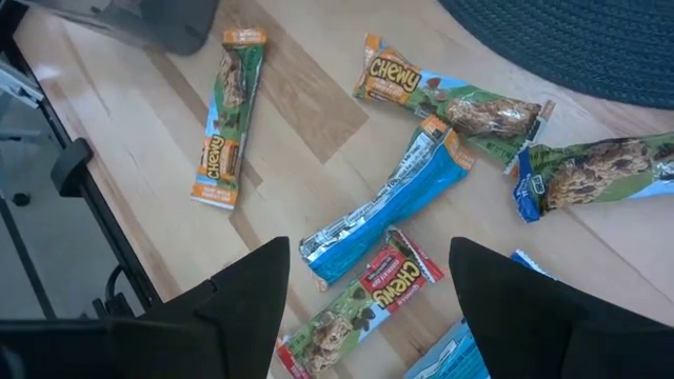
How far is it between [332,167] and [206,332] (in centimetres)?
19.4

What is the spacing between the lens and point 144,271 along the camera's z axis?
0.305 meters

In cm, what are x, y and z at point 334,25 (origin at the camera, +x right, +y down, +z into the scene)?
(-0.2, -12.2, 25.0)

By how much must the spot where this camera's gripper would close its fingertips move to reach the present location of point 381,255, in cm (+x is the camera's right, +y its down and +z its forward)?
(1.6, 2.0, 10.1)

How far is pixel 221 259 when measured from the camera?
274 millimetres

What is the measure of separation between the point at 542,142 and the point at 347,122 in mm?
123

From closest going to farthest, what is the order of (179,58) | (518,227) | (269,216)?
(518,227)
(269,216)
(179,58)

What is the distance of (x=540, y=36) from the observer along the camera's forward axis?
200 millimetres

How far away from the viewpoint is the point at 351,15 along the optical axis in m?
0.246

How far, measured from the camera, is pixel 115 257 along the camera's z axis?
318 mm

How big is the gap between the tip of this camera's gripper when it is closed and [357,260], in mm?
113

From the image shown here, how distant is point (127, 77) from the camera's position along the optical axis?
32.8cm

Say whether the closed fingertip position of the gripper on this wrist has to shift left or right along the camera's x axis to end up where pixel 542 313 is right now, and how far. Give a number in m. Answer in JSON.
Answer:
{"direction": "right", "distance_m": 0.028}

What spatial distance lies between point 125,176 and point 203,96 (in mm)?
112

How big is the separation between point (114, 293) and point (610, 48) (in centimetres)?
38.8

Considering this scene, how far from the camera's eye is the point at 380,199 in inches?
7.91

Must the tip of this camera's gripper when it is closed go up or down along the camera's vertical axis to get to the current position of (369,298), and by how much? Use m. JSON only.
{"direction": "down", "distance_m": 0.046}

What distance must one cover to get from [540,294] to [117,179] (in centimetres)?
36.0

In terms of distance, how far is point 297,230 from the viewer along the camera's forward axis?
251 mm

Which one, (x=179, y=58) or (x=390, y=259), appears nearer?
(x=390, y=259)

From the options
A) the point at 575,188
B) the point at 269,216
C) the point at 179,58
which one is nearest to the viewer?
the point at 575,188

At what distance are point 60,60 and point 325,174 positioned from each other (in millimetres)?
344

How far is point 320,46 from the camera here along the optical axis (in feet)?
0.831

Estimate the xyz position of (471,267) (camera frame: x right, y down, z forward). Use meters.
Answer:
(0.036, 0.020, 0.091)

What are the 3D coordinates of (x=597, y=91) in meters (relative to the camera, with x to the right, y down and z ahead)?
(0.144, -0.056, 0.188)

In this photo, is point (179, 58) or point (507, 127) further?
point (179, 58)
